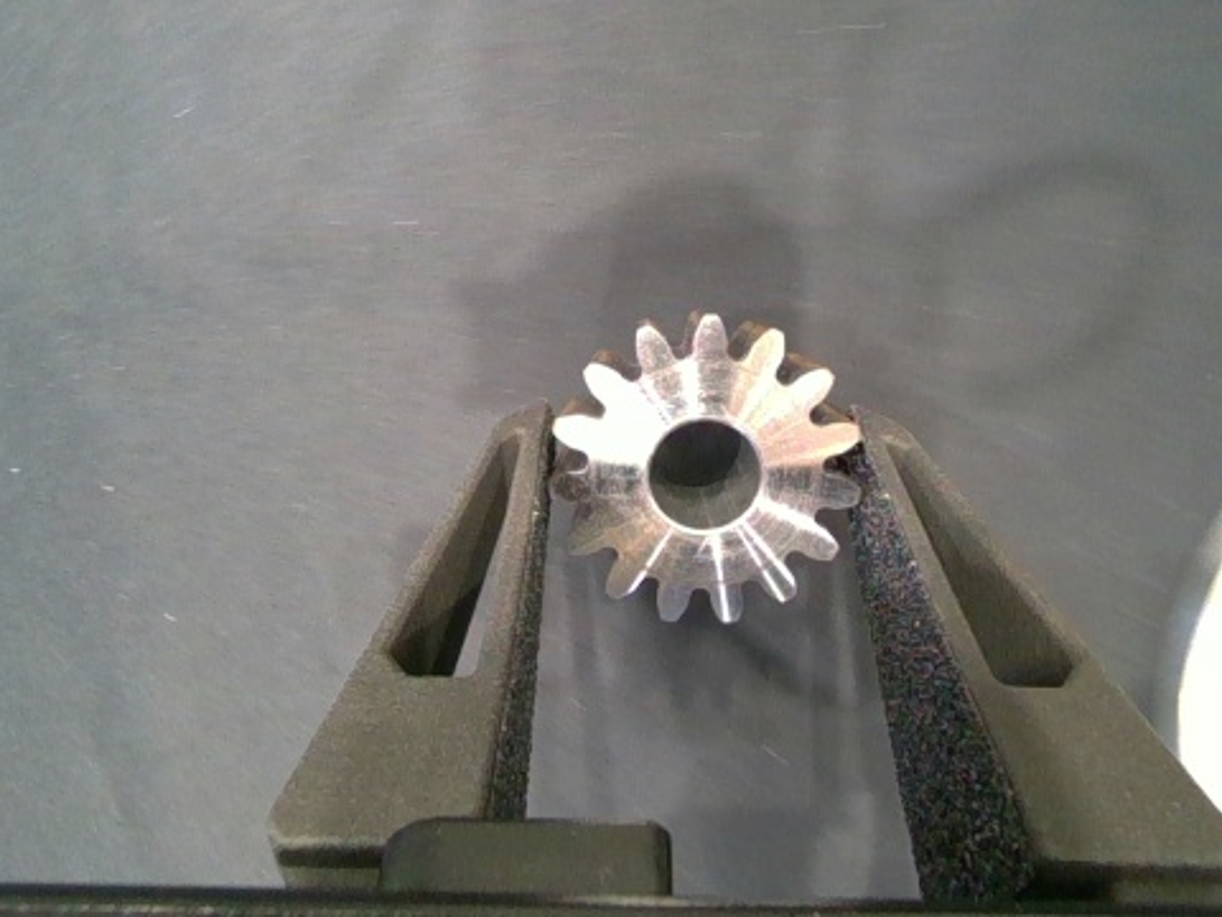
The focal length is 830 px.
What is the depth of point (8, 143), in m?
0.147
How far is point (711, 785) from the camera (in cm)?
17.2
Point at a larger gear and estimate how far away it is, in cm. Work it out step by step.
Position in the image: (696, 495)
Edge pixels: (706, 317), (706, 592)
Span in the image = 592 - 317 = 275 px
Real span ~ 3.8 cm
Depth = focal length * real span / span in the image = 830 * 3.8 / 275 = 11.5 cm
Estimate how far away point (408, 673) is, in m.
0.079
